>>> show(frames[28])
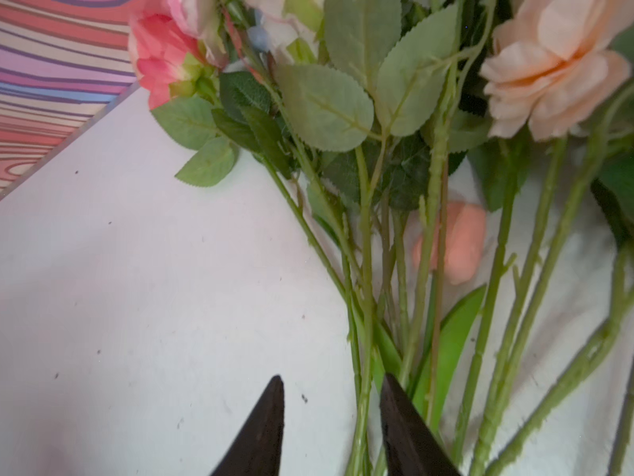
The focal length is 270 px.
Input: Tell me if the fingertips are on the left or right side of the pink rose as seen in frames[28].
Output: left
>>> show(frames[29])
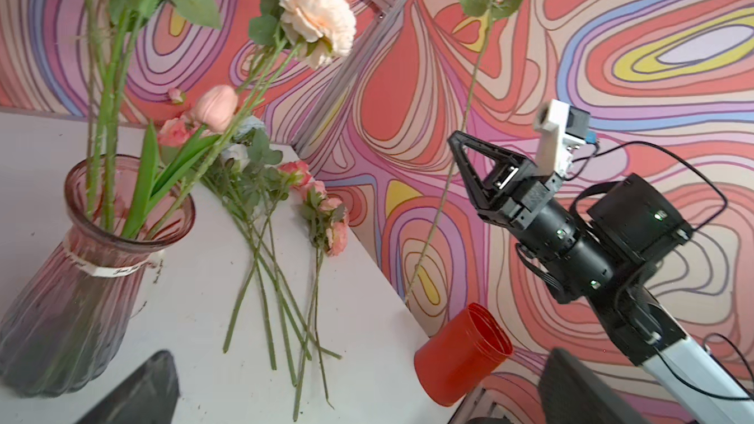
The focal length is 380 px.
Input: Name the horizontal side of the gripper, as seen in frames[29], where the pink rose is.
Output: left
